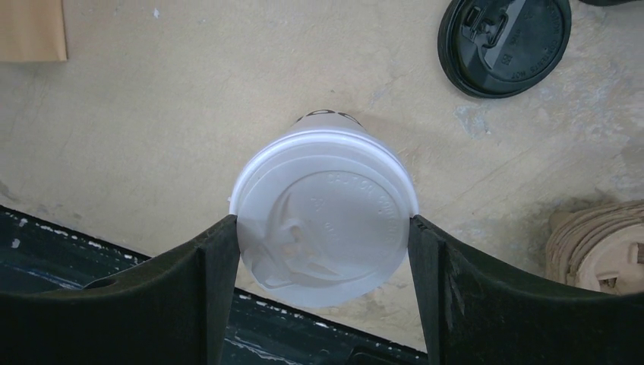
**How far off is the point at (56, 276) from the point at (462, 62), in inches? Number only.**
17.7

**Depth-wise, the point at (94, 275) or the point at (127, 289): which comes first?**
point at (127, 289)

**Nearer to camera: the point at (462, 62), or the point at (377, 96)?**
point at (462, 62)

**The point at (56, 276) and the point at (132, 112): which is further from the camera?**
point at (56, 276)

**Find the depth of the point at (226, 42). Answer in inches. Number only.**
10.4

